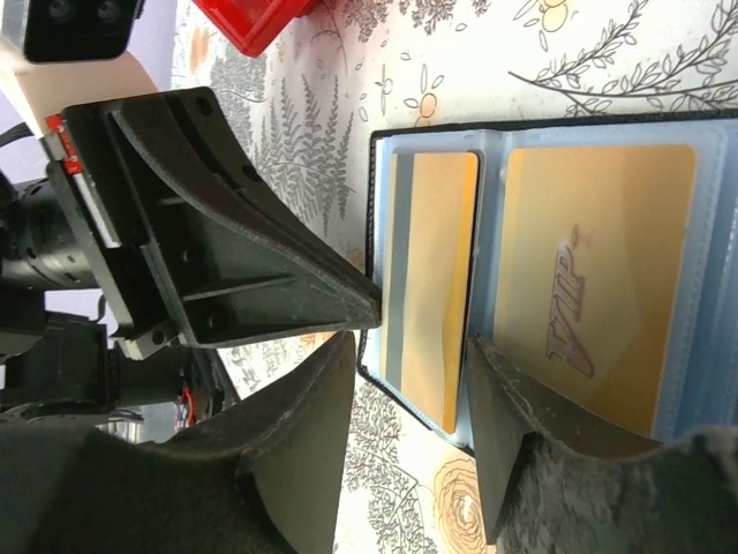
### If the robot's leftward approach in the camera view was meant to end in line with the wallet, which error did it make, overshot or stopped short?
overshot

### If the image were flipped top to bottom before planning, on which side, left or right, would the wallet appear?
right

